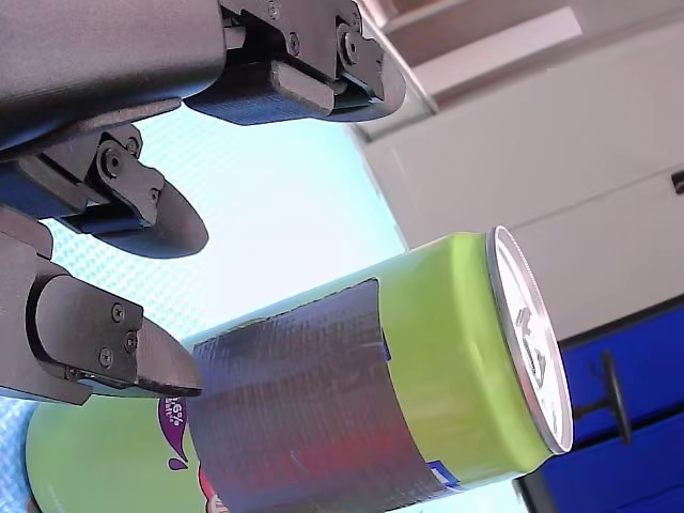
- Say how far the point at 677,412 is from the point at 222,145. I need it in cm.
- ~244.3 cm
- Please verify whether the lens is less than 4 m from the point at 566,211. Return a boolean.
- true
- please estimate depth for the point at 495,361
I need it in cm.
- Its depth is about 12.8 cm.
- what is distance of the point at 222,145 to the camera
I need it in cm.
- Roughly 39.2 cm from the viewpoint.
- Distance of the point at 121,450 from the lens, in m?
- Approximately 0.164 m.
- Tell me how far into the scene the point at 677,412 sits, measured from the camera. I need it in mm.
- It's 2263 mm away.
